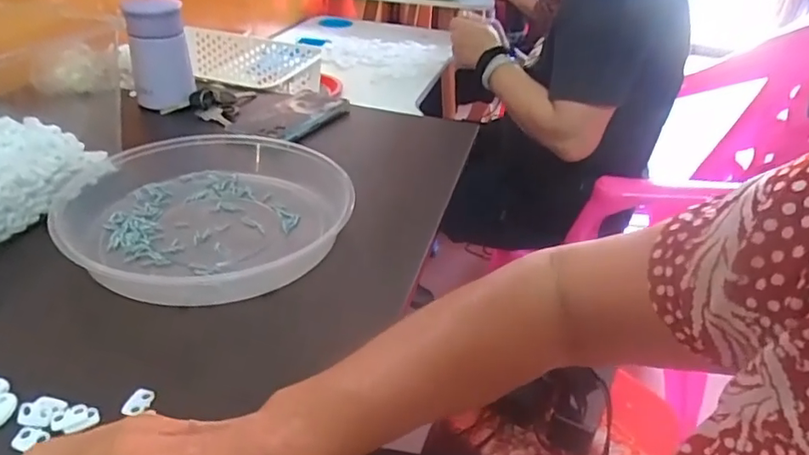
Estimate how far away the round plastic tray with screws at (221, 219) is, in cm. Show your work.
Endpoints: (48, 213), (352, 213)
Actual span ≈ 26.8 cm
Span in the image = 352 - 48 = 304 px
Focal length ≈ 570 px
Distance from the camera = focal length × actual span / span in the image = 570 × 26.8 / 304 = 50.2 cm
